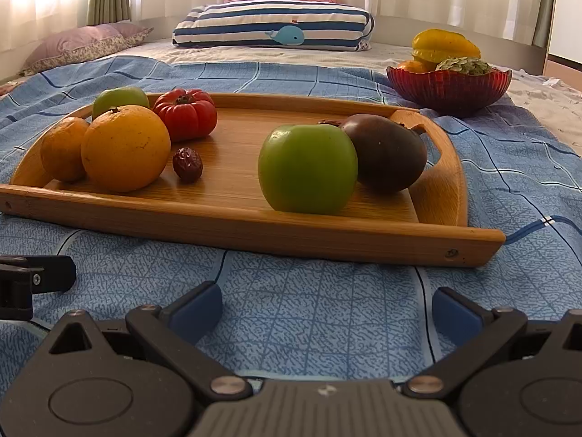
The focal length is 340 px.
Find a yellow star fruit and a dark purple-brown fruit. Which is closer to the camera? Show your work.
Yellow star fruit: pixel (444, 43), depth ≈ 49.9 cm
Dark purple-brown fruit: pixel (388, 150), depth ≈ 20.6 cm
Depths: 20.6 < 49.9
Closer: dark purple-brown fruit
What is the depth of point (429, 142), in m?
0.304
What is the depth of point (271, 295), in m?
0.153
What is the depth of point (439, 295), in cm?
12.8
